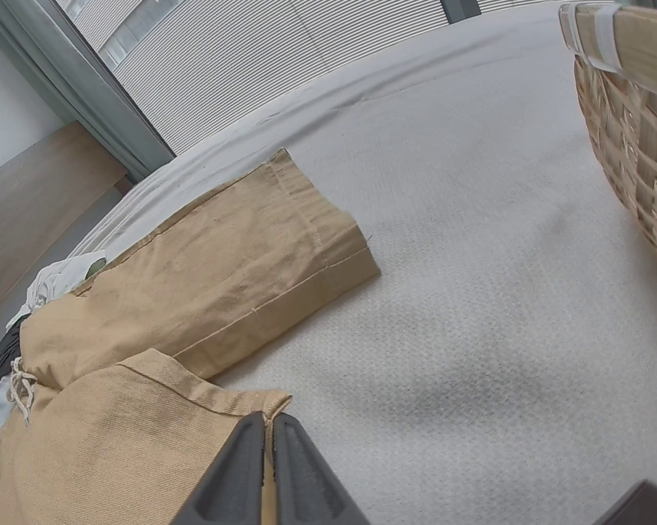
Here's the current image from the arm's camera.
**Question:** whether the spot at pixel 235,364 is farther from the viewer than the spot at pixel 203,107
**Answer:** No

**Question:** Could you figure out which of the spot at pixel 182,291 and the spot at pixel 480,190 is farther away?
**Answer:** spot at pixel 182,291

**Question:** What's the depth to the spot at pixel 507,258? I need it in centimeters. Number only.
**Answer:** 10.1

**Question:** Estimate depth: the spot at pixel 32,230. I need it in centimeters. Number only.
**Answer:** 62.3

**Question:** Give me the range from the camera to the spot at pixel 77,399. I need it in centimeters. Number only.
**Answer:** 7.6

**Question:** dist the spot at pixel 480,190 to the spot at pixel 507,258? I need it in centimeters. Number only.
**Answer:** 5.0

